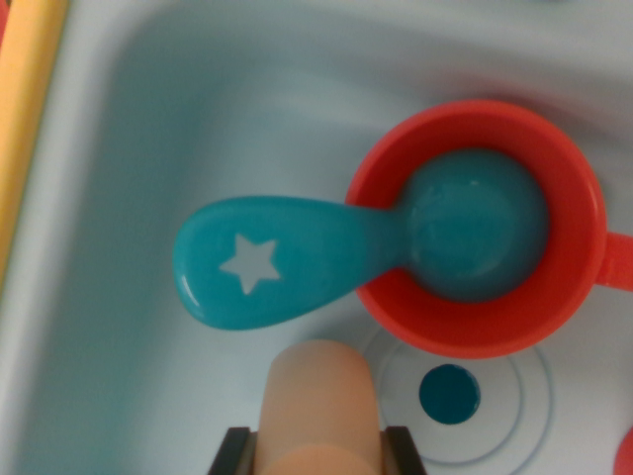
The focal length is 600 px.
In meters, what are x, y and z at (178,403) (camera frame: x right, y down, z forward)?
(-0.043, 0.049, 0.187)

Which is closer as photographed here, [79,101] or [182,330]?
[79,101]

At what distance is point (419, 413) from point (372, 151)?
8.7 cm

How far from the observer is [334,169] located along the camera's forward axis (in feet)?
0.593

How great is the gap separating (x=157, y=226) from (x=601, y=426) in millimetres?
140

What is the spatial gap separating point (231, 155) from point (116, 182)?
0.048 meters

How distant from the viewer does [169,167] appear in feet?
0.539

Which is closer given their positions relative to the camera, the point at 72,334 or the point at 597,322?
the point at 72,334

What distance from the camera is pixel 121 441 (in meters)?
0.179

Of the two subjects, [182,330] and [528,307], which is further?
[182,330]

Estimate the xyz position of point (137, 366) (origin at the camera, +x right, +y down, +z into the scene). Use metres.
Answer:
(-0.053, 0.036, 0.177)

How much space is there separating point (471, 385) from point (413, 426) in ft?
0.070

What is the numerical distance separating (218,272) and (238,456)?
40mm

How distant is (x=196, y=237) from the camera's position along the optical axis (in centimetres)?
12.2

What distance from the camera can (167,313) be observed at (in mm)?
181

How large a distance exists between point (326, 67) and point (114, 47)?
0.189 ft

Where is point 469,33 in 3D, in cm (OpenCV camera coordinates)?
(3.0, -4.2, 12.1)

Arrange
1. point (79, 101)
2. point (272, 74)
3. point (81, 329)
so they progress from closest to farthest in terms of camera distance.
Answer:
1. point (79, 101)
2. point (81, 329)
3. point (272, 74)

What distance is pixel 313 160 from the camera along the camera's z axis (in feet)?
0.593

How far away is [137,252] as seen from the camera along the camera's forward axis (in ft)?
0.526

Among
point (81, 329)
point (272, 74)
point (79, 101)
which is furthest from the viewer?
point (272, 74)

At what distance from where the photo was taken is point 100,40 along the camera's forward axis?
12.2 centimetres

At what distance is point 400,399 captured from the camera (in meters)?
0.184
